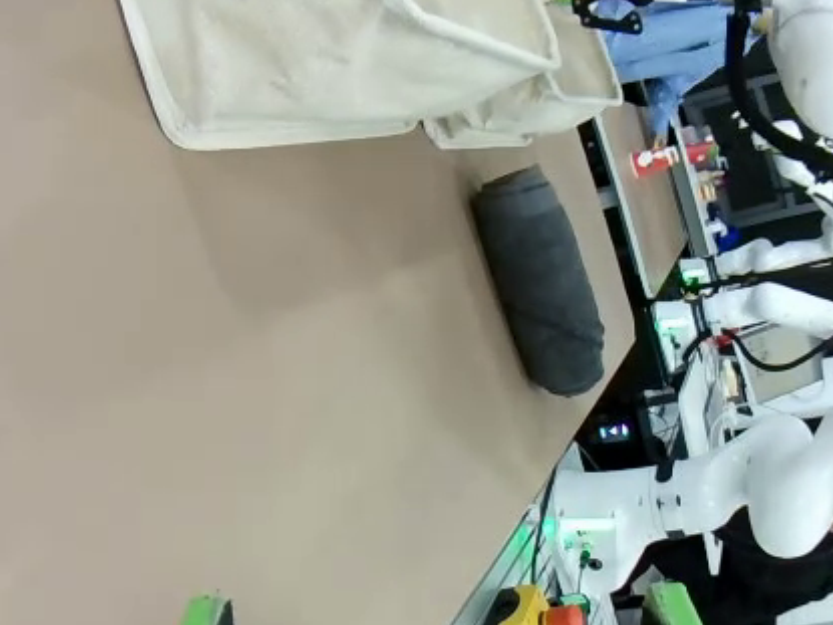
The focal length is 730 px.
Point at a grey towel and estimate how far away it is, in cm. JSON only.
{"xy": [540, 276], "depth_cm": 62.3}
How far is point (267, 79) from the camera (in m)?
0.310
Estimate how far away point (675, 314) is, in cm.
217.2
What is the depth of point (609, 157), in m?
1.762
